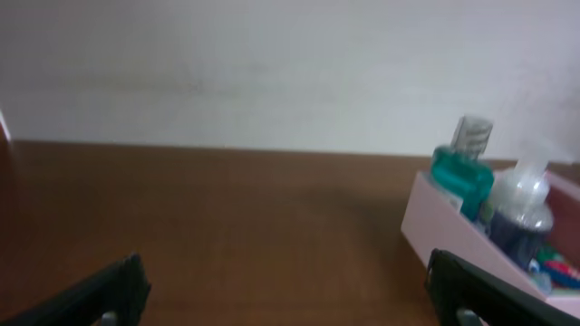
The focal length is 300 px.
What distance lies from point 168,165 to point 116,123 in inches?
6.72

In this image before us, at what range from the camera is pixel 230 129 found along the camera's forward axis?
2.040 feet

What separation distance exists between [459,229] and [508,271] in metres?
0.066

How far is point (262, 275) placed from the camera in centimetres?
32.7

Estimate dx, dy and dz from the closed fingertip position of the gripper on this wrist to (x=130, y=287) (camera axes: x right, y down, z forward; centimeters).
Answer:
(-4.6, 0.3, -1.0)

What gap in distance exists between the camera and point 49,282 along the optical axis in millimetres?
302

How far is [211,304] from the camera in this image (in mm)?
290

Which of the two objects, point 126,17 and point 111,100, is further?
point 111,100

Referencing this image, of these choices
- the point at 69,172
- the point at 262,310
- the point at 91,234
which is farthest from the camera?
the point at 69,172

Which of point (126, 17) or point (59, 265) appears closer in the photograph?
point (59, 265)

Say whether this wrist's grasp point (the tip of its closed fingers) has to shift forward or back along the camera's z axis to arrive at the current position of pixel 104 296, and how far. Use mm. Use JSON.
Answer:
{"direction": "back", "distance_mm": 22}

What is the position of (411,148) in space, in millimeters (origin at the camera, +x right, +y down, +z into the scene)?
(268, -33, 650)

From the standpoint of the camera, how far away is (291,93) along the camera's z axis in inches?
23.39

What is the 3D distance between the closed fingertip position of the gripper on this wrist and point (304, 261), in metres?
0.267

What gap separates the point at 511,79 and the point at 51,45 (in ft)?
2.938

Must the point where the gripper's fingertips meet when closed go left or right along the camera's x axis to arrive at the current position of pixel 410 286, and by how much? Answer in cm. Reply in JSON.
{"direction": "right", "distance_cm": 13.3}

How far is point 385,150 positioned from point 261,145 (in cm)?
27.4

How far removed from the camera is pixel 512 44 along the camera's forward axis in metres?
0.561

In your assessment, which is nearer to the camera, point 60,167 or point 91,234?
point 91,234

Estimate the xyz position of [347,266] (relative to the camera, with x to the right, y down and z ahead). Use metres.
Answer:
(0.066, 0.121, 0.345)

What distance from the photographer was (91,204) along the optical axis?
427mm

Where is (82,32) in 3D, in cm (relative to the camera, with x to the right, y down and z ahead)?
(-38.3, -24.1, 53.3)

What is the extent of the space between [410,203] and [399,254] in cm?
6.8

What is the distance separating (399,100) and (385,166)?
0.140m

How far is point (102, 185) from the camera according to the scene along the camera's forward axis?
1.556ft

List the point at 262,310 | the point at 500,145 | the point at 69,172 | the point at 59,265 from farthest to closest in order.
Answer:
1. the point at 500,145
2. the point at 69,172
3. the point at 59,265
4. the point at 262,310

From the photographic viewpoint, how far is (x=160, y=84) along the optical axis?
0.578 meters
